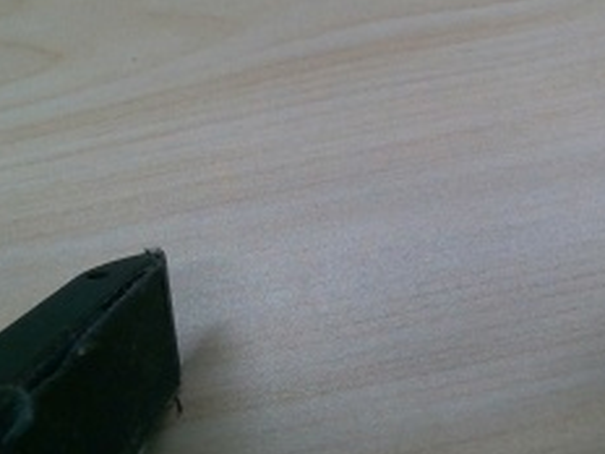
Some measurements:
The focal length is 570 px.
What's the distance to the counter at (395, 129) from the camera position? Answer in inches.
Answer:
From the viewpoint of this photo, the counter at (395, 129) is 4.8 inches away.
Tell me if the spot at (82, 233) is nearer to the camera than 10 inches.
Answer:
yes
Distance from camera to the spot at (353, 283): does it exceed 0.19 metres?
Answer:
no
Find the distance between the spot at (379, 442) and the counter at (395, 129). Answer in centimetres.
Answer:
The spot at (379, 442) and the counter at (395, 129) sit about 6.5 centimetres from each other.
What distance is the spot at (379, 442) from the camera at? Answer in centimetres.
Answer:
The spot at (379, 442) lies at roughly 9.5 centimetres from the camera.
